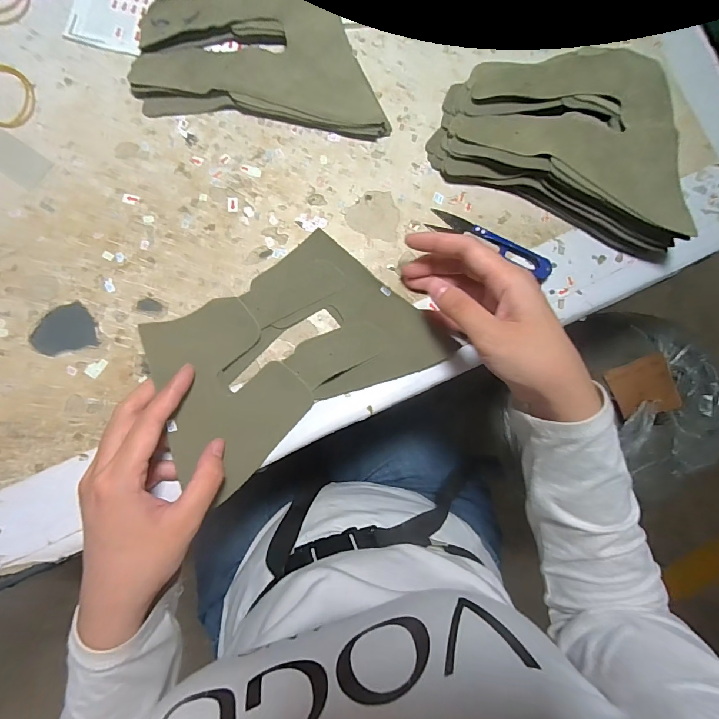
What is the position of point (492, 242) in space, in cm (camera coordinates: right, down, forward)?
(10.7, -9.4, 31.8)

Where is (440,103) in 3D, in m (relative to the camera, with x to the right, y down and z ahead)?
(0.067, -0.212, 0.328)

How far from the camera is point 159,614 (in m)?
0.257

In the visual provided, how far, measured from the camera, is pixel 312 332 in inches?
11.80

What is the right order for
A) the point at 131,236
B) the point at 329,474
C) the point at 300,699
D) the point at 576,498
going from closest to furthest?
1. the point at 300,699
2. the point at 576,498
3. the point at 131,236
4. the point at 329,474

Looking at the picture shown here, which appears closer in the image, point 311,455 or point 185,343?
point 185,343

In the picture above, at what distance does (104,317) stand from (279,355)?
0.126 metres

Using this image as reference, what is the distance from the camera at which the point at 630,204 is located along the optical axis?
0.291 meters

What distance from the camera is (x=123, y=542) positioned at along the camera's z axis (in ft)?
0.714

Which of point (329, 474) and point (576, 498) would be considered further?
point (329, 474)

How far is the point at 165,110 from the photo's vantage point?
0.304m

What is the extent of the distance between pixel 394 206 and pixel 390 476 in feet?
0.981

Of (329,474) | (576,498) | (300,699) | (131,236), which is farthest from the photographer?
(329,474)

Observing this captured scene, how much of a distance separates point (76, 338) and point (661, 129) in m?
0.456

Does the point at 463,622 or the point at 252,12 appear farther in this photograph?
the point at 252,12

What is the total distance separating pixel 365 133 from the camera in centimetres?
31.0

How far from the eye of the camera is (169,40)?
0.305 meters

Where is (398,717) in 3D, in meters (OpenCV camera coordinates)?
(0.015, 0.143, 0.158)

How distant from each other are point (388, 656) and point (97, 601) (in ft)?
0.530

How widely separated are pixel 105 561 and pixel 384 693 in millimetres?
160

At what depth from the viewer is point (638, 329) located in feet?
1.792

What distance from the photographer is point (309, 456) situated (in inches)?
19.05

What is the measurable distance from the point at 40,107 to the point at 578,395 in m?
0.425
